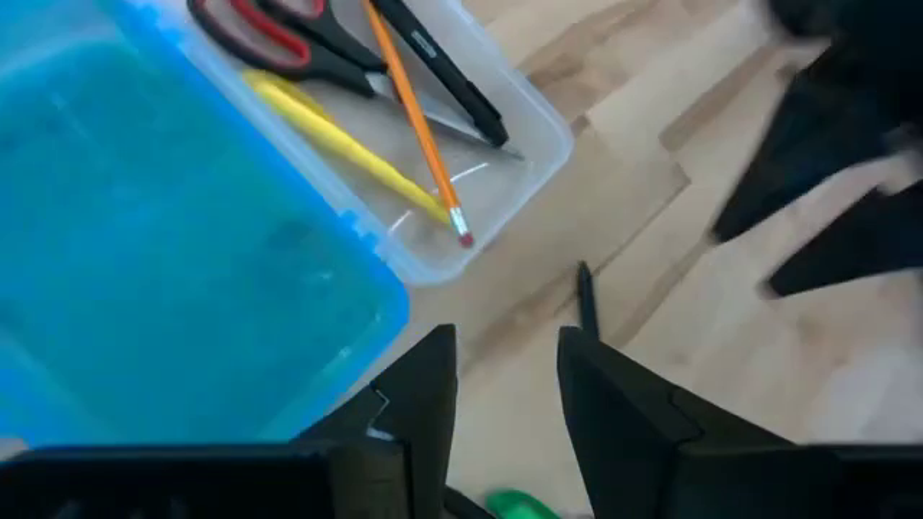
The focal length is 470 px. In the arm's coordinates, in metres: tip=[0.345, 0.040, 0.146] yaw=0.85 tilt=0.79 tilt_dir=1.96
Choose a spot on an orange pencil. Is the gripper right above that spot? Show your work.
Orange pencil: pixel (390, 51)
Spot straight below the gripper: (367, 392)
Offset right in the image ≈ -0.006 m (as if seen from straight overhead; perspective puts the point's pixel right of the landing spot)
Offset up in the image ≈ 0.195 m
Image right, in the arm's axes = (cos(yaw), sin(yaw)) = (cos(0.85), sin(0.85)) = (0.660, 0.751)
Image up, in the arm's axes = (-sin(yaw), cos(yaw)) = (-0.751, 0.660)
Move = offset right × image right + offset up × image up = -0.006 × (0.660, 0.751) + 0.195 × (-0.751, 0.660) = (-0.150, 0.124) m
New position = tip + move = (0.345, 0.040) + (-0.150, 0.124) = (0.195, 0.164) m
Length of the move = √((-0.150)² + 0.124²) = 0.195 m
Lined up (within 0.02 m)? 0.195 ≥ 0.02, so no
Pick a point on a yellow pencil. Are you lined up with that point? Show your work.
Yellow pencil: pixel (283, 95)
Spot straight below the gripper: (367, 392)
Offset right in the image ≈ -0.061 m
Offset up in the image ≈ 0.144 m
Image right, in the arm's axes = (cos(yaw), sin(yaw)) = (cos(0.85), sin(0.85)) = (0.660, 0.751)
Image up, in the arm's axes = (-sin(yaw), cos(yaw)) = (-0.751, 0.660)
Move = offset right × image right + offset up × image up = -0.061 × (0.660, 0.751) + 0.144 × (-0.751, 0.660) = (-0.148, 0.049) m
New position = tip + move = (0.345, 0.040) + (-0.148, 0.049) = (0.197, 0.089) m
Length of the move = √((-0.148)² + 0.049²) = 0.156 m
Lined up (within 0.02 m)? 0.156 ≥ 0.02, so no
